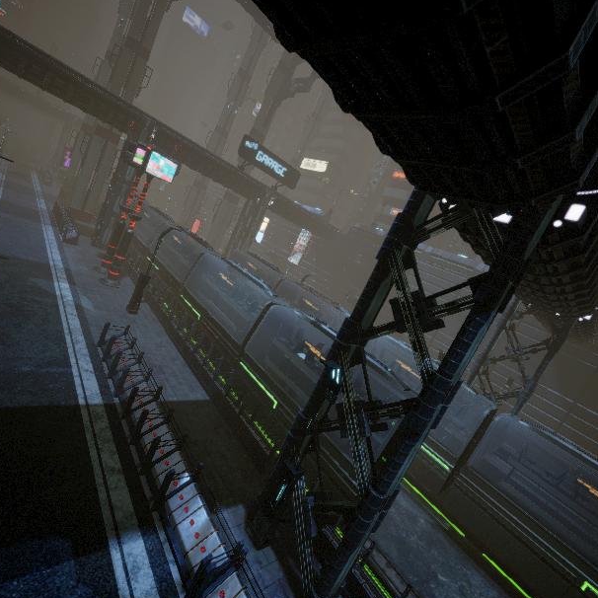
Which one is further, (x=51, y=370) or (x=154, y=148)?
(x=154, y=148)

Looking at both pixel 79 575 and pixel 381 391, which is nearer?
pixel 79 575

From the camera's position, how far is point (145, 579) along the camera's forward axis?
6.95 meters

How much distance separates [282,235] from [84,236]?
29769 millimetres

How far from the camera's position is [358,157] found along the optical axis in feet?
223

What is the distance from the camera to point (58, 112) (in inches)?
2465

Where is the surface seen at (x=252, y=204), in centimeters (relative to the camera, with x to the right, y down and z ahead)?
(-570, -1157, 3841)

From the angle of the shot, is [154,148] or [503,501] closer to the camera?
[503,501]

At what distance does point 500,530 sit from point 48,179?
61946mm

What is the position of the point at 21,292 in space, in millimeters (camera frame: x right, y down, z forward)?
(-13663, -345, 15627)

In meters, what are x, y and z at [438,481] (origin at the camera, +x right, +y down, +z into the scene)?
(6.54, 8.49, 14.85)

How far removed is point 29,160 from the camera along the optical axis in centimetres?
6381

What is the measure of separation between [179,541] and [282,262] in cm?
4537

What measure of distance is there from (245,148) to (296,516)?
96.8 feet

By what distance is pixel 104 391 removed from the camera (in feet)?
38.6

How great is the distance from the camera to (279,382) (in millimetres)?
14319

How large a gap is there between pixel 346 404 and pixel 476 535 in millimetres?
12026

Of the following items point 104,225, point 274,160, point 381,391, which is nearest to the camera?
point 381,391

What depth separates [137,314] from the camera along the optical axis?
1914 cm

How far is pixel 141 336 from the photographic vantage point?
664 inches

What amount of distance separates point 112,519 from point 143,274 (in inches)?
525

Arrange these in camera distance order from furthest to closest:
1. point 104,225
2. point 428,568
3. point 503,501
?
1. point 104,225
2. point 503,501
3. point 428,568

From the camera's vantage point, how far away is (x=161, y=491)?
824cm
